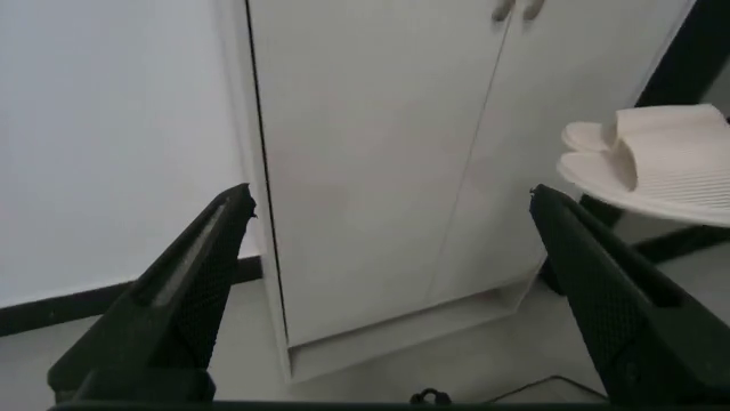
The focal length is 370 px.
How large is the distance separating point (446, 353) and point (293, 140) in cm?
50.3

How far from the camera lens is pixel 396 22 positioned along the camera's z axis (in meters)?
0.27

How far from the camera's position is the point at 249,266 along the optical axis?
670 millimetres

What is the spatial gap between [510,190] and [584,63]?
0.16 meters

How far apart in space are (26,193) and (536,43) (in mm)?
610

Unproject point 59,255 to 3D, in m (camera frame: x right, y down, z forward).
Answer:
(-0.436, 0.067, 0.528)

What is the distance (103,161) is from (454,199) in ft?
1.47

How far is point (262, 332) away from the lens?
0.62 metres

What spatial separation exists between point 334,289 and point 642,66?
434 millimetres

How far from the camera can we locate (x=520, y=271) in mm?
622

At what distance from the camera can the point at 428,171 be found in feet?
1.25

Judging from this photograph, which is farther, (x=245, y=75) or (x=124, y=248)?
(x=124, y=248)

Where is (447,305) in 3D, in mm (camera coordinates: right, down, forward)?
(158, 178, 682)

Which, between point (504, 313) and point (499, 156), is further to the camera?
point (504, 313)

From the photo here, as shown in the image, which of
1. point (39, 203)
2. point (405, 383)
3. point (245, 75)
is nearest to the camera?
point (245, 75)

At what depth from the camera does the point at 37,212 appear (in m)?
0.48

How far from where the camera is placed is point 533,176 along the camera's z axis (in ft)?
1.50

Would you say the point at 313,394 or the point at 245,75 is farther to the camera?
the point at 313,394

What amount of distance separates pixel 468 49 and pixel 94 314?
679mm

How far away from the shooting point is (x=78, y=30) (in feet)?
1.27

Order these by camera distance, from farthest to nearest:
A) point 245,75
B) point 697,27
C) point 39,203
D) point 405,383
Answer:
point 405,383
point 39,203
point 697,27
point 245,75

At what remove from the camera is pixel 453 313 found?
685mm

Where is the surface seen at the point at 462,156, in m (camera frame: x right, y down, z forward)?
(0.105, -0.055, 0.388)
